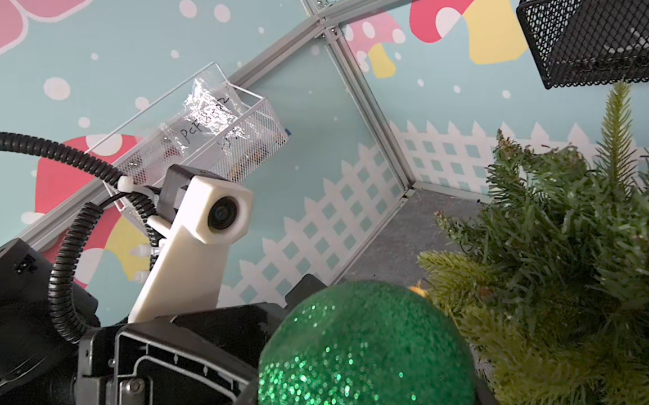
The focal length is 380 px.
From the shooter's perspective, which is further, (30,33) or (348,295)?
(30,33)

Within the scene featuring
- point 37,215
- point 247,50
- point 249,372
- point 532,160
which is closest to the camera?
point 249,372

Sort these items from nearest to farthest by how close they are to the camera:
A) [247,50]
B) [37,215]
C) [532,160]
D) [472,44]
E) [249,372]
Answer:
[249,372], [532,160], [472,44], [37,215], [247,50]

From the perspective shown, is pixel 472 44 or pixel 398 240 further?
pixel 398 240

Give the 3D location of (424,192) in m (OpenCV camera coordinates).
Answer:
(0.241, -0.024, 0.866)

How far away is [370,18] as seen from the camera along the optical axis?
708 mm

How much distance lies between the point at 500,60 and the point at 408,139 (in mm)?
341

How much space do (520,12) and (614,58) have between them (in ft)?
0.255

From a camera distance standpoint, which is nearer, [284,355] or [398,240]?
[284,355]

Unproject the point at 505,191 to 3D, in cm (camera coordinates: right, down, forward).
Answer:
(11.6, -0.7, 22.8)

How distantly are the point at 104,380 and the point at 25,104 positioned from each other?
55.8 cm

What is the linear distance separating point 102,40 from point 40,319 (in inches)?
20.53

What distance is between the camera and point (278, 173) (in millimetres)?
804

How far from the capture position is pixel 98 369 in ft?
0.625

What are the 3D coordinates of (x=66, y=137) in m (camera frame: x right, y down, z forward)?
(-0.383, -0.093, 0.620)

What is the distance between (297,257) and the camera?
86.1 cm

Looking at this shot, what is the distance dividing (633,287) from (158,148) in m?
0.661

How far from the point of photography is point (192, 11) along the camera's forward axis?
0.674m

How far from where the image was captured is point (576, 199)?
0.155 m

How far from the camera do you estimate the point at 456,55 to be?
60.5 centimetres

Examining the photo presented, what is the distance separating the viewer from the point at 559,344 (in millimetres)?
169

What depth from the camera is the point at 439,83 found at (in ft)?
2.229
